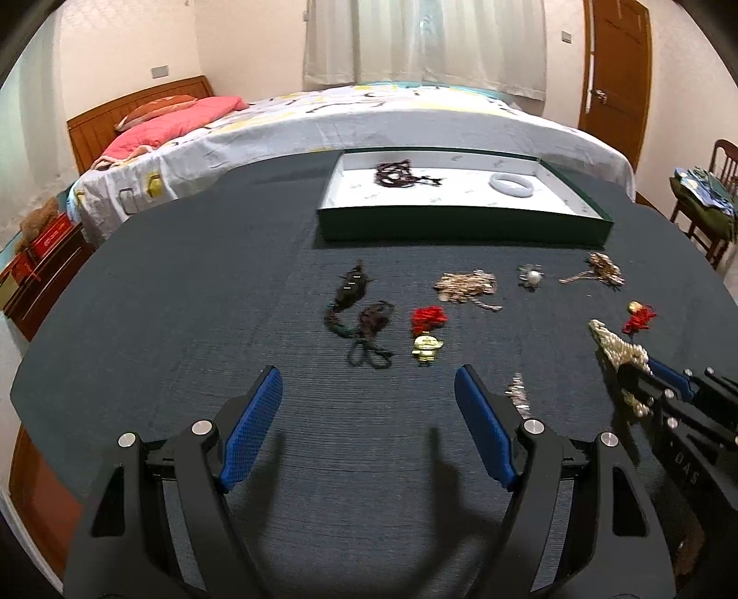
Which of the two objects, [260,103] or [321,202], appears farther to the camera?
[260,103]

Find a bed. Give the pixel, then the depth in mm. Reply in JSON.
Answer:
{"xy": [370, 119], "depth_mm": 531}

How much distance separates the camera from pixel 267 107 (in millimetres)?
1061

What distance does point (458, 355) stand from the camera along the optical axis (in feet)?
0.553

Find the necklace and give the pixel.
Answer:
(620, 351)

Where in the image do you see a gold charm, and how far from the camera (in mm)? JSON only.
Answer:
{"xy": [426, 349], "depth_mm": 167}

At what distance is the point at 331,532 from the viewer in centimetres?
9.9

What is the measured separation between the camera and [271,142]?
57.3 centimetres

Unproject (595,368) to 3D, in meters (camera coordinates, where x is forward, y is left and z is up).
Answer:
(0.147, -0.157, -0.049)

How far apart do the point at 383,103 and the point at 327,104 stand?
0.757 feet

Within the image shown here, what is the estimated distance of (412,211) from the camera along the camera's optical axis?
0.236 m

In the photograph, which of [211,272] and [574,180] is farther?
[574,180]

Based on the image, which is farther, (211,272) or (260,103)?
(260,103)

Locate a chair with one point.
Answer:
(717, 220)

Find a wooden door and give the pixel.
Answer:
(616, 65)

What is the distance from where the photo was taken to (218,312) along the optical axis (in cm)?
20.7

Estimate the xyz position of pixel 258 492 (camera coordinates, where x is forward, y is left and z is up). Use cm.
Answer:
(11.3, 5.7, -10.0)

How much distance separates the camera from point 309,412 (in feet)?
0.483

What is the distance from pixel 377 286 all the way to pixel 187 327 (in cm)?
15.8

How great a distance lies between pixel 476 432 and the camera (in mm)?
87

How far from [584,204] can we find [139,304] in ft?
1.741

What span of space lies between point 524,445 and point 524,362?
0.107m
